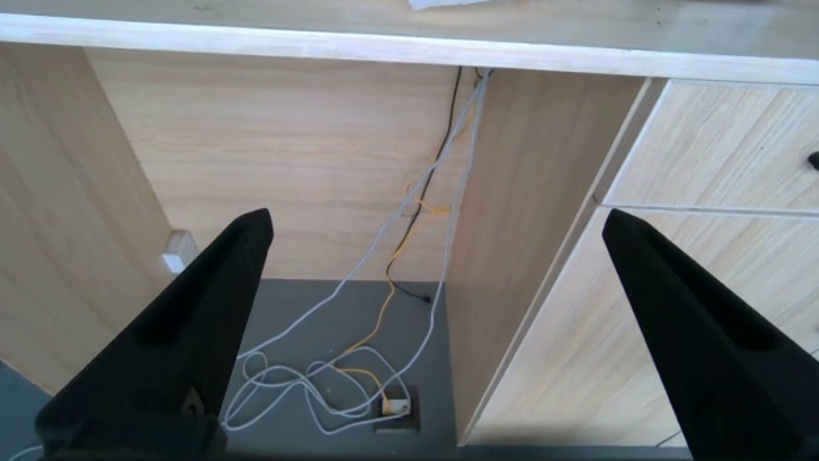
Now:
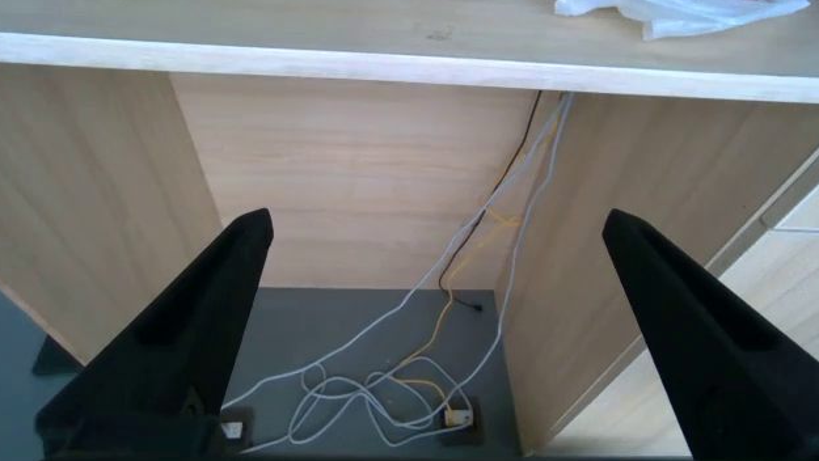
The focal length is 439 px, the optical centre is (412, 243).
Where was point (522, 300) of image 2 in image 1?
[459, 290]
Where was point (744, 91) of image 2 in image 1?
[487, 53]
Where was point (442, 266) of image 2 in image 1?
[383, 257]
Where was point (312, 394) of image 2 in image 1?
[251, 382]
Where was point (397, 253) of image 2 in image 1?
[342, 243]
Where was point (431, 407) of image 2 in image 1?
[369, 396]
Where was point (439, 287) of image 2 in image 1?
[386, 278]
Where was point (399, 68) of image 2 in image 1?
[129, 30]
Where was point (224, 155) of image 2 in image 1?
[156, 143]
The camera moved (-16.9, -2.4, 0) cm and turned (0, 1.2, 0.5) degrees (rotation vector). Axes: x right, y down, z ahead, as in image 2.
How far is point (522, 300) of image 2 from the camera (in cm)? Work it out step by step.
Same point in image 1: (459, 290)
Lens distortion: small
With the camera's turn undone = (459, 290) rotated by (0, -1.2, -0.5) degrees = (450, 290)
Parallax in x = 450 − 522 = -72 px
Pixels from centre = 450 − 412 = 38 px
Depth = (focal length × move right − pixels from centre × move ahead) ÷ parallax = (439 × (-16.9) − 38 × 0) ÷ (-72) = (-7419.1 − 0) ÷ (-72) = -7419.1 ÷ (-72) = 103.0 cm
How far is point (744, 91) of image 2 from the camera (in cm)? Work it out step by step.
Same point in image 1: (487, 53)
Lens distortion: small
With the camera's turn undone = (487, 53) rotated by (0, -1.2, -0.5) degrees = (476, 53)
Parallax in x = 476 − 744 = -268 px
Pixels from centre = 476 − 412 = 64 px
Depth = (focal length × move right − pixels from centre × move ahead) ÷ parallax = (439 × (-16.9) − 64 × 0) ÷ (-268) = (-7419.1 − 0) ÷ (-268) = -7419.1 ÷ (-268) = 27.7 cm
